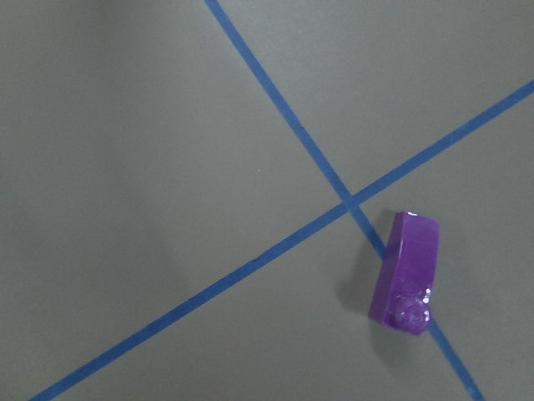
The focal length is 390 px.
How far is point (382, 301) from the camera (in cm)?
30.6
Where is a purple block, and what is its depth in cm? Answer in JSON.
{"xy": [399, 307], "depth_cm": 28.5}
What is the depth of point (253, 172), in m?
0.34
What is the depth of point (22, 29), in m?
0.36
